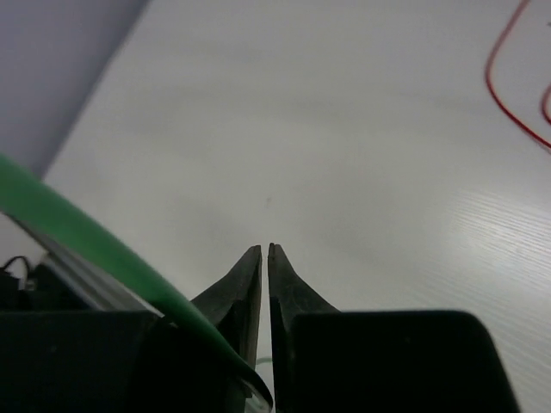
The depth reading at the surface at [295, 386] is 3.0 centimeters.
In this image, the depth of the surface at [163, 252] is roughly 44.2 centimeters.
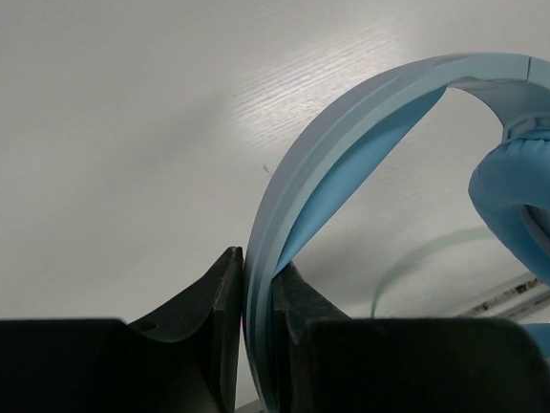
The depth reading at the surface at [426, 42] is 35.9 centimeters.
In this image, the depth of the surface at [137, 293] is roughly 33.4 centimeters.
